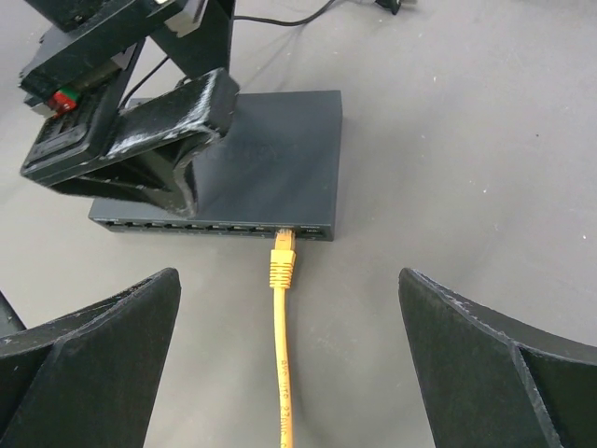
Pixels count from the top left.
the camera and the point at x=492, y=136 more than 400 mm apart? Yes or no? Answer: No
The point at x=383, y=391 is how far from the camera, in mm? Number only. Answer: 189
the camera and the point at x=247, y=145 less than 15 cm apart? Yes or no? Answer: No
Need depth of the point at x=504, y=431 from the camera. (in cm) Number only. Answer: 7.6
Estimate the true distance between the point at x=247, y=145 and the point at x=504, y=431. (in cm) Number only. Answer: 20.1
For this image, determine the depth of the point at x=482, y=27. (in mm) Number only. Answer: 279
